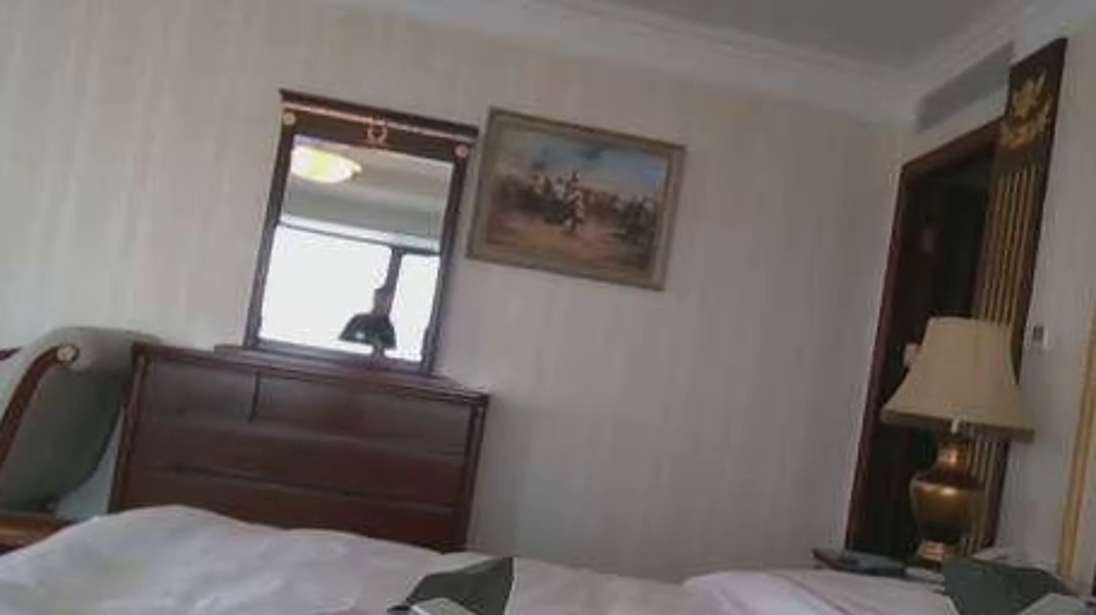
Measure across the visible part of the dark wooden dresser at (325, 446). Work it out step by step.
Real size ≈ 108.7 cm
Endpoints: (126, 421), (474, 465)
Size in the image = √((474 − 126)² + (465 − 421)²) = 351 px
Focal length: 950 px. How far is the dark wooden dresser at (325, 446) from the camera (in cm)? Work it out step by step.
Distance from the camera = focal length × real size / size in the image = 950 × 108.7 / 351 = 294.2 cm
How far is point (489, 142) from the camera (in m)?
3.600
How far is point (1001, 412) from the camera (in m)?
2.531
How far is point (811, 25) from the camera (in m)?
3.570
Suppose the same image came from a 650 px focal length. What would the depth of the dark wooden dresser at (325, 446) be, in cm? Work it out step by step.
Distance from the camera = focal length × real size / size in the image = 650 × 108.7 / 351 = 201.3 cm
